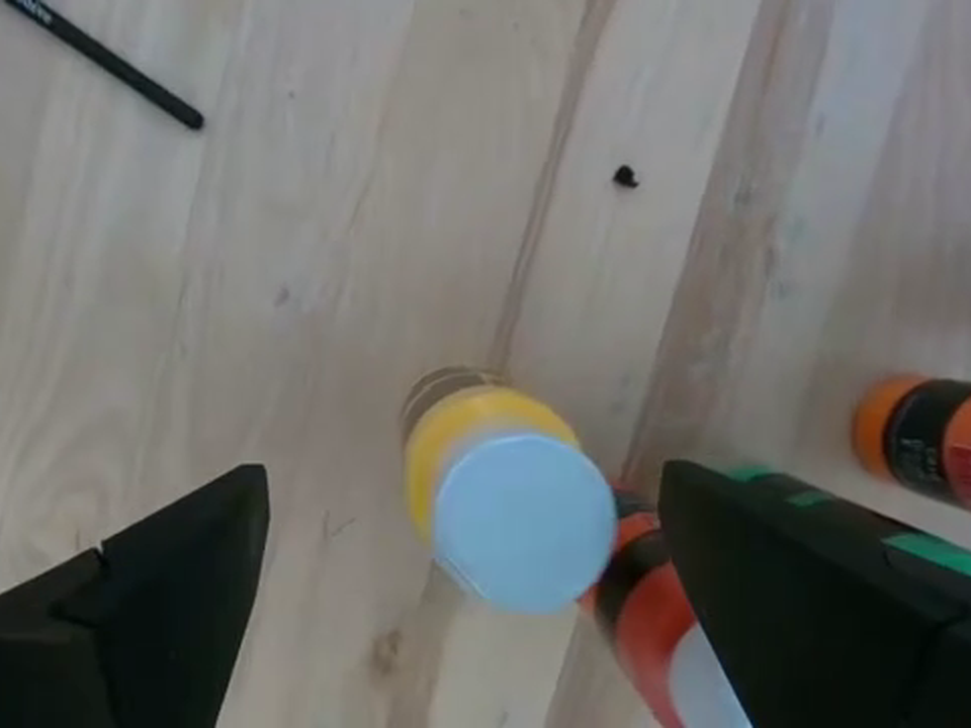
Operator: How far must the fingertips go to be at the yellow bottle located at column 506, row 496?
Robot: About 1.8 centimetres
